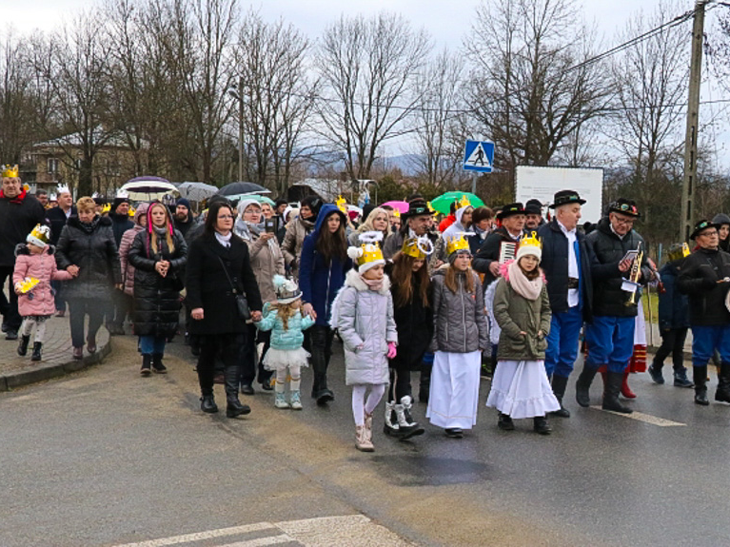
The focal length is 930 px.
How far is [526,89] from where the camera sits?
133 ft

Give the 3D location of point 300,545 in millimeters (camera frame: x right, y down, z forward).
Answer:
(-340, 1432, 4900)

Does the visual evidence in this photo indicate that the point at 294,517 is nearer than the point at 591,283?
Yes

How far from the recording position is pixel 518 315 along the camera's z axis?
320 inches

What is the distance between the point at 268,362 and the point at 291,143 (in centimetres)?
3918

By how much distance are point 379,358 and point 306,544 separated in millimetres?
2608

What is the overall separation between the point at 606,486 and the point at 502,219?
4.22 m

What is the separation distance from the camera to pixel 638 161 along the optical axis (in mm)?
38474

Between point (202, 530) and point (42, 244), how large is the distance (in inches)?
256

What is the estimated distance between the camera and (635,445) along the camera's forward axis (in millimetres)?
7555

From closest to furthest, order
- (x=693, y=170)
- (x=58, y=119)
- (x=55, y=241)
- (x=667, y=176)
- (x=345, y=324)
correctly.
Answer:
(x=345, y=324) → (x=55, y=241) → (x=693, y=170) → (x=667, y=176) → (x=58, y=119)

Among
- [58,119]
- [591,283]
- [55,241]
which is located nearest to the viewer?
[591,283]

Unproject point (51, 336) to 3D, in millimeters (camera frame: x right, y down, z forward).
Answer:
(-4256, 854, 12678)

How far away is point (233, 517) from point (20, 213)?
799 cm

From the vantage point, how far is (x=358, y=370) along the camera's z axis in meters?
7.31

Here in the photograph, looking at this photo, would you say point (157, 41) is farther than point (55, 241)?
Yes

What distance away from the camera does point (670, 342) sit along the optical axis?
1125 centimetres

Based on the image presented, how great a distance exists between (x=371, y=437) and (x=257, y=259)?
103 inches

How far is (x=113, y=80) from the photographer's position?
3824cm

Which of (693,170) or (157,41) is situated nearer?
(693,170)

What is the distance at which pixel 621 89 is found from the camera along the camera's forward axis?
39.7 metres

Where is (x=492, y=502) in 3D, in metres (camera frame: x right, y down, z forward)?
(0.80, 1.43, 5.82)

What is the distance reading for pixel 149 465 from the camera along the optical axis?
6.58 m
